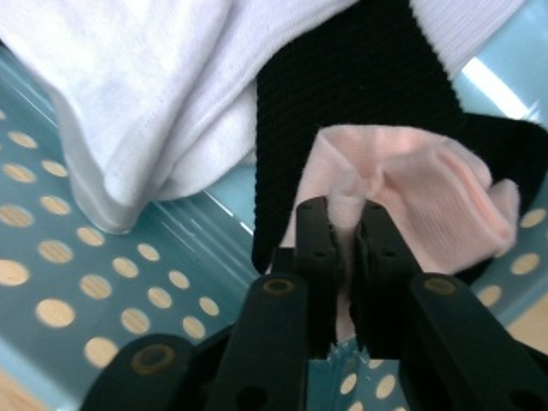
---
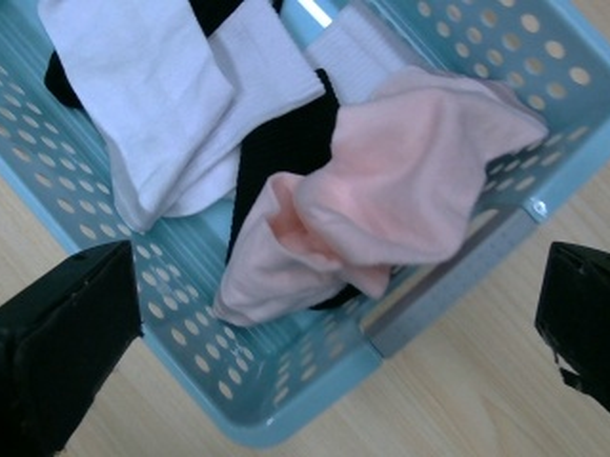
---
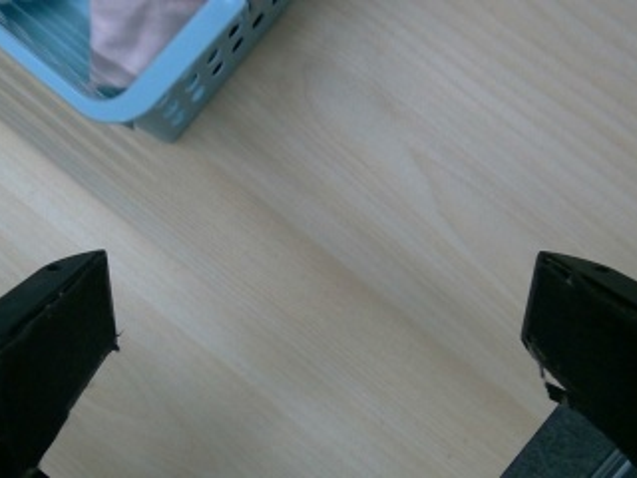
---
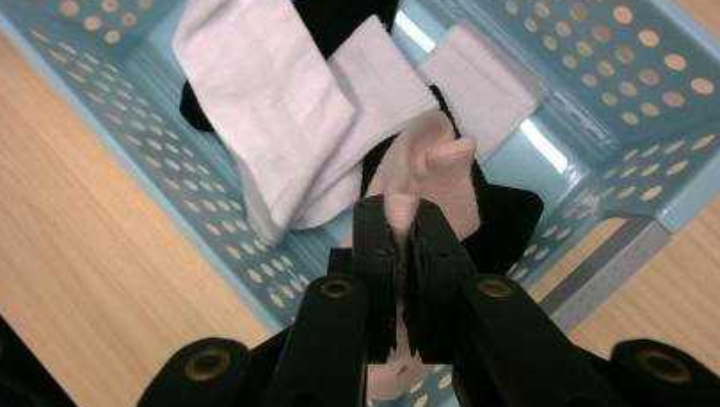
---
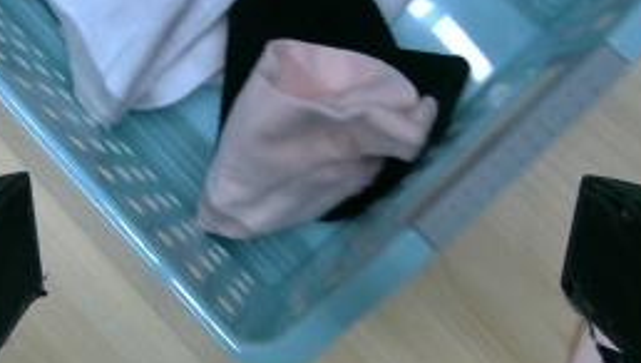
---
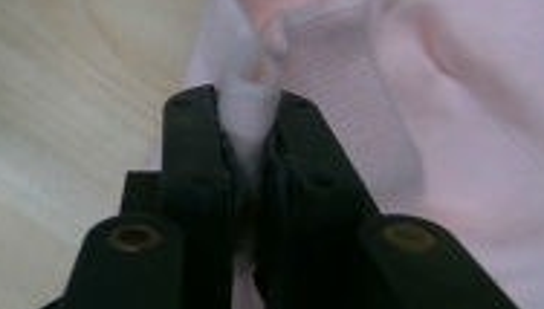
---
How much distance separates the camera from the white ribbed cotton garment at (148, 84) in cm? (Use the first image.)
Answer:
12.4 cm
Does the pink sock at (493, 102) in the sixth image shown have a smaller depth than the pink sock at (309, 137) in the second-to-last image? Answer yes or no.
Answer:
Yes
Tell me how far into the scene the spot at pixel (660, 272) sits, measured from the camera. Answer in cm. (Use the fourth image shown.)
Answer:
22.8 cm
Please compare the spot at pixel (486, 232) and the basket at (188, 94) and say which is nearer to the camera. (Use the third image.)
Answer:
The basket at (188, 94)
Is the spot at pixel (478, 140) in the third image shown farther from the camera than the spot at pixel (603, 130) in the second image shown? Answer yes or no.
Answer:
Yes
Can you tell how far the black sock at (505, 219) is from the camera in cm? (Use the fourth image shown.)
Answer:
22.1 cm
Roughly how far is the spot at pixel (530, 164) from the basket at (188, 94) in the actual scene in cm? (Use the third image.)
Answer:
17.8 cm
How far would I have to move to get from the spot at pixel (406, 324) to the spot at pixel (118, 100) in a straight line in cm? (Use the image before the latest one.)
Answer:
15.8 cm
